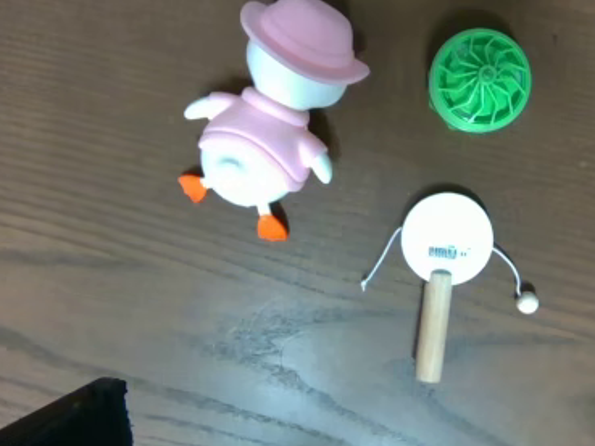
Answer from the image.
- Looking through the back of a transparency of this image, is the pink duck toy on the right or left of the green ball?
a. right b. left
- a
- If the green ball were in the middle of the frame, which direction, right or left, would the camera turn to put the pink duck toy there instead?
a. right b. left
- b
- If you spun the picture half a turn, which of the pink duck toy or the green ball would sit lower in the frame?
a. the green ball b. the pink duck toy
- a
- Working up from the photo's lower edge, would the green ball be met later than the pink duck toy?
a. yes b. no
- a
